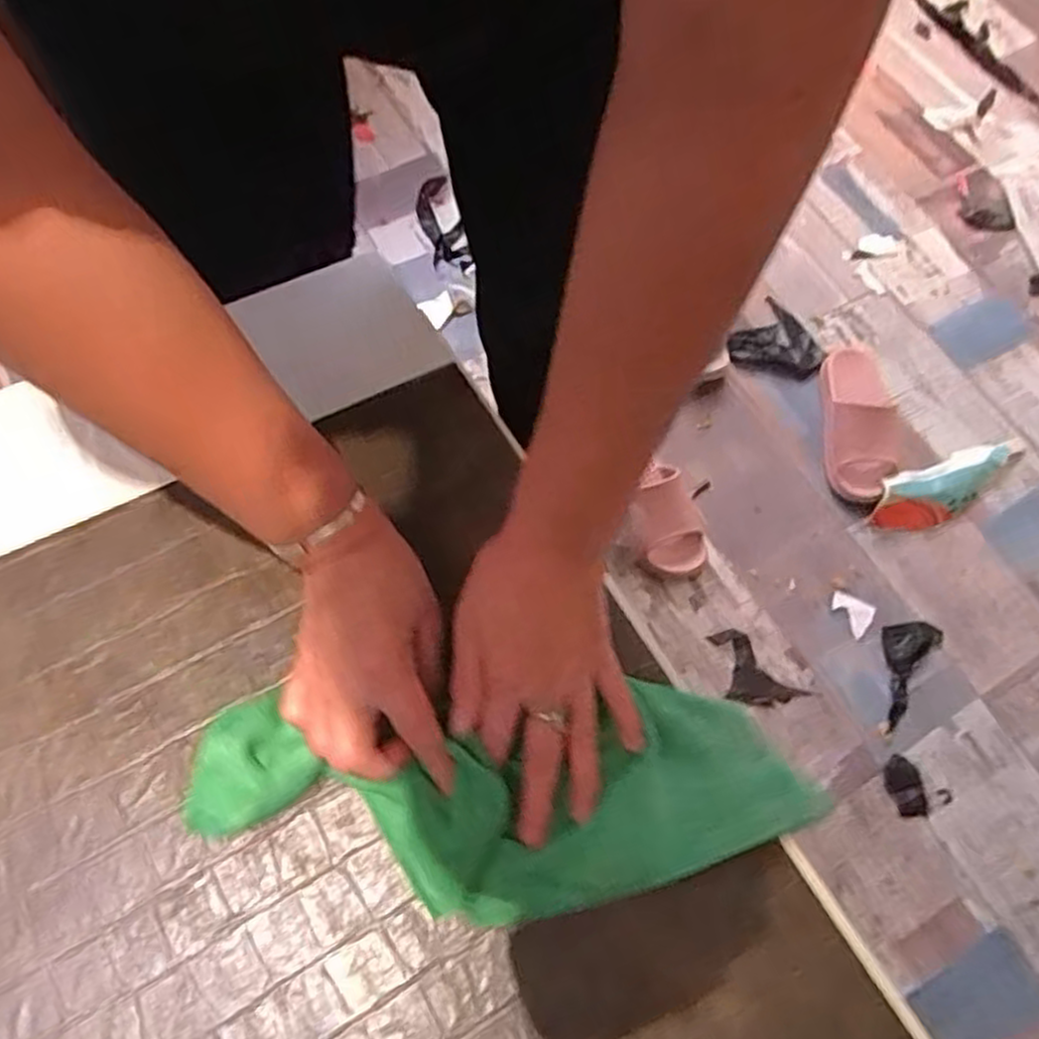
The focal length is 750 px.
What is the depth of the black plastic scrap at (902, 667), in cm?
97.4
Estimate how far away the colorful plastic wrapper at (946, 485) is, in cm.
105.3
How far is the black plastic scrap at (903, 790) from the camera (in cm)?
91.8
